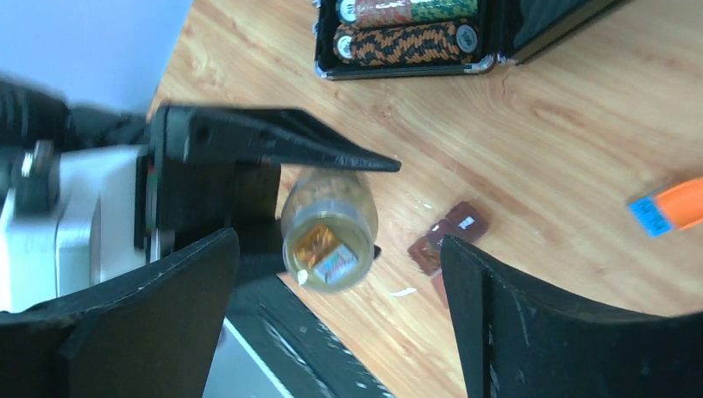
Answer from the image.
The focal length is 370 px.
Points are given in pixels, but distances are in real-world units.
[INFO] Euclidean the point at 655,154–the point at 447,33: 219 mm
[INFO] Euclidean the point at 530,146–the point at 97,332: 386 mm
[INFO] Euclidean the point at 74,190–the point at 471,105: 363 mm
